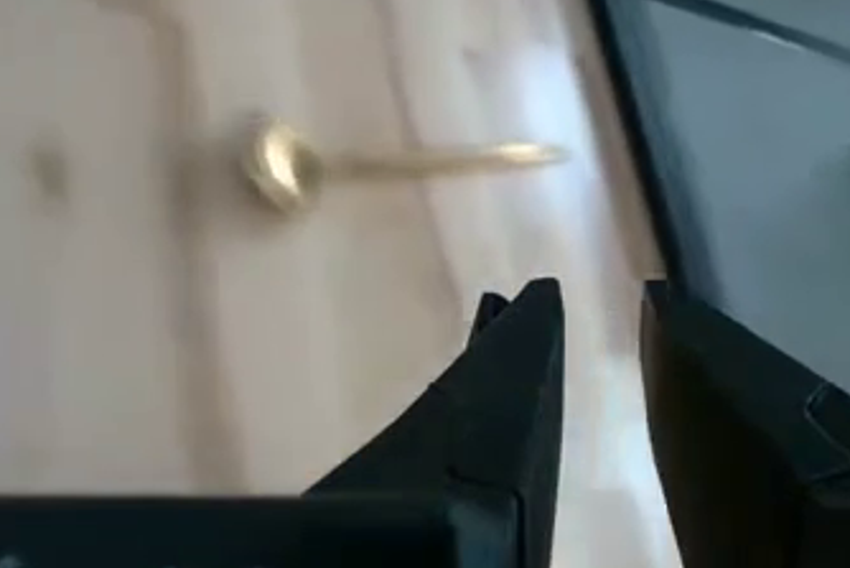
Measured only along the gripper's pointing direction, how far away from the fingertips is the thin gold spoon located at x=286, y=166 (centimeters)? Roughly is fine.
19 cm
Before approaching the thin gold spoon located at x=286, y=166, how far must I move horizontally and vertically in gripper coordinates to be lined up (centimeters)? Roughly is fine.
10 cm to the left, 5 cm down
